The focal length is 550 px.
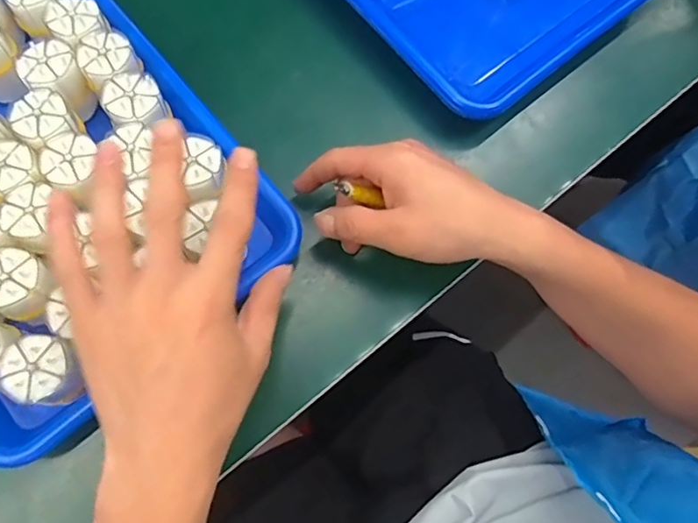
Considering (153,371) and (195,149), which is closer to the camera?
(153,371)

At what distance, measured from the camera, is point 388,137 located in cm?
44.9

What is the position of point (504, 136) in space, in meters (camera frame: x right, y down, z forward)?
(0.125, -0.103, 0.450)

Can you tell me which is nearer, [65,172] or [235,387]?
[235,387]

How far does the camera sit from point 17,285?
321 millimetres

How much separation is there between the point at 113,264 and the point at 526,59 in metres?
0.369

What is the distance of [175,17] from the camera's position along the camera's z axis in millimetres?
456

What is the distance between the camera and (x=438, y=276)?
1.344ft

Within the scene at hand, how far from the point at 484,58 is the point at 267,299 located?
29.3cm

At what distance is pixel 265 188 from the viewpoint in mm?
388

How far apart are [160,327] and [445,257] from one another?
17.8cm

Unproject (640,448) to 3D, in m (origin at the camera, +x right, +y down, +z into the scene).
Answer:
(0.227, 0.145, 0.454)

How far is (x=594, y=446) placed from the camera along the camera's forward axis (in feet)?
1.572

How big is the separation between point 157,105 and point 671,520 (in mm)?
423

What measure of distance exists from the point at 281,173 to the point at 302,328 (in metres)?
0.125

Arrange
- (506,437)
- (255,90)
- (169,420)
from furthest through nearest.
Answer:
(506,437), (255,90), (169,420)

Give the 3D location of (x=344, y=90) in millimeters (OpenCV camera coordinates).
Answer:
(-5, -142, 447)

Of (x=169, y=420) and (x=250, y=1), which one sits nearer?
(x=169, y=420)

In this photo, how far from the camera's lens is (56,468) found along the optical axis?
357 mm

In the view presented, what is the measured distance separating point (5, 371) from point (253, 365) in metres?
0.144

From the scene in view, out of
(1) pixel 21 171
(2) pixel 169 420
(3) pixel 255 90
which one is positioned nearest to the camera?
(2) pixel 169 420

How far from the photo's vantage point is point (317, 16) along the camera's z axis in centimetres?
46.2

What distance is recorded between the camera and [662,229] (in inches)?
31.48
